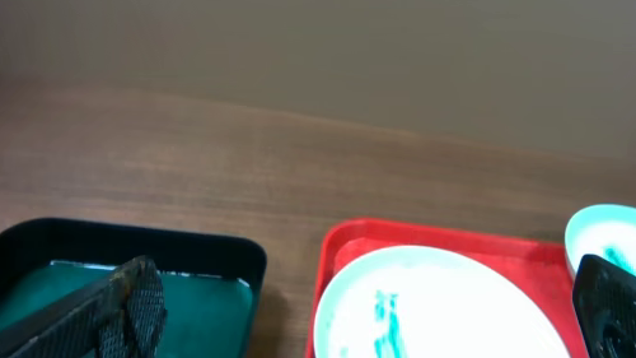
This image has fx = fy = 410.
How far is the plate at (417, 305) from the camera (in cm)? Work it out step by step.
Actual size ≈ 17.4 cm
Edges: (319, 303), (532, 303)
Size in pixels = 532 − 319 = 213 px
Distance = focal length × actual size / size in pixels = 410 × 17.4 / 213 = 33.5 cm
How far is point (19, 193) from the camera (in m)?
0.384
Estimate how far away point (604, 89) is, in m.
0.624
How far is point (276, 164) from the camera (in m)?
0.501
